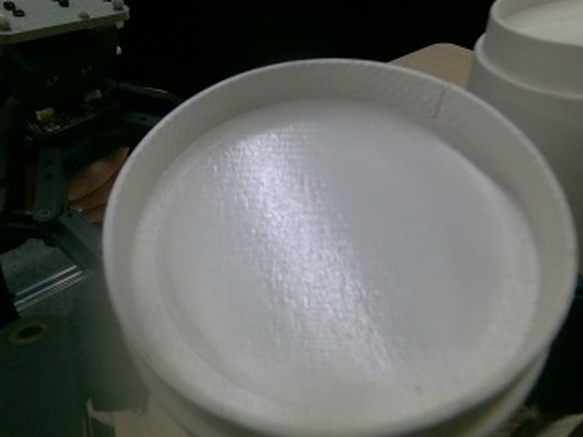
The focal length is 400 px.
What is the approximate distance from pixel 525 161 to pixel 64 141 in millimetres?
208

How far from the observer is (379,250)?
0.260 ft

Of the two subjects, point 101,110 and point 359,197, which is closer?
point 359,197

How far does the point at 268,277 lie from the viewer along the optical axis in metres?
0.076

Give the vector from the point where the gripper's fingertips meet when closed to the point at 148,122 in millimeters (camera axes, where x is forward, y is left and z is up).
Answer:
(109, 87, 61)

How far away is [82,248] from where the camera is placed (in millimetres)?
168

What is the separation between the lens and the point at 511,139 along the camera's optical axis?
8.4 cm

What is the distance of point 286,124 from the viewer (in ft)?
0.322

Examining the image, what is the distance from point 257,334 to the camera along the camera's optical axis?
7.0cm

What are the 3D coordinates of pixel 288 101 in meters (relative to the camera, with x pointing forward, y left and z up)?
(0.103, 0.001, 0.031)

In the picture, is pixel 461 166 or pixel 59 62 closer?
pixel 461 166

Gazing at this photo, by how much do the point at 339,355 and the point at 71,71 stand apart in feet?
0.647

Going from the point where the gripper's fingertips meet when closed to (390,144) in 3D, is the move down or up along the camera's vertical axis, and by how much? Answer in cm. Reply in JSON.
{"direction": "up", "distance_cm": 2.4}

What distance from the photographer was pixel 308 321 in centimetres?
7.1

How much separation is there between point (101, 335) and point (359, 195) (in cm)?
5.8

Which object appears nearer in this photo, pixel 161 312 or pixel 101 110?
pixel 161 312

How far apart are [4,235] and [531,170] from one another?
0.673 ft

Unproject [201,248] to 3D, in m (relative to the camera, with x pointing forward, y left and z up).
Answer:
(0.080, 0.018, -0.006)

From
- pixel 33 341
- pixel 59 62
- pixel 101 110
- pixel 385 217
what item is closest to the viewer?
pixel 33 341

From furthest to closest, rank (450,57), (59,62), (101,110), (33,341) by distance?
(450,57)
(101,110)
(59,62)
(33,341)

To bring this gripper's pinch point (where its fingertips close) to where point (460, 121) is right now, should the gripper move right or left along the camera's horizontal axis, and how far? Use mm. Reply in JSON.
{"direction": "right", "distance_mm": 32}

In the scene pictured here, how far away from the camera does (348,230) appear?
0.082 metres

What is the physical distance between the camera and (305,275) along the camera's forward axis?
0.077 meters

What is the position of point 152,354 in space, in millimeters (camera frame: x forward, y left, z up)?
(64, 23, -22)

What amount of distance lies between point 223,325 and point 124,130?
182 millimetres

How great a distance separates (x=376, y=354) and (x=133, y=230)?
0.053 meters

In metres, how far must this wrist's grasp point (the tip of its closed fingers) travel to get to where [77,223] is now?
0.117
